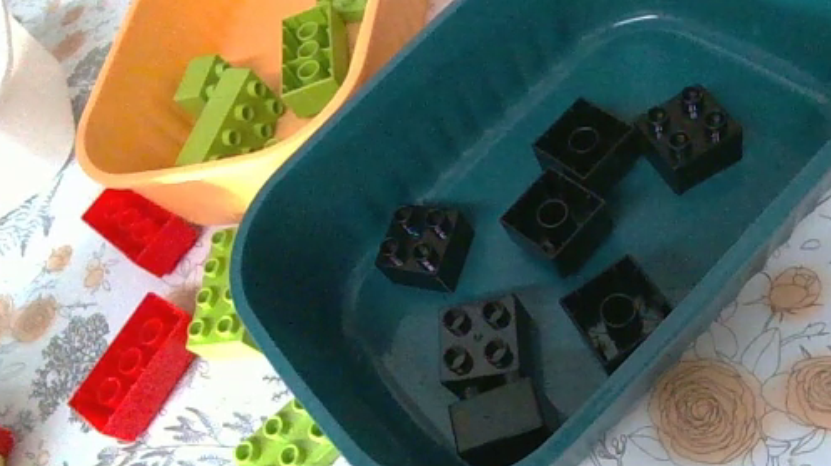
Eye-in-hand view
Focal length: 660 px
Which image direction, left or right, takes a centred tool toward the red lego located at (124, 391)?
left
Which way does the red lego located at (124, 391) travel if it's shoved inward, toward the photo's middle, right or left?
right
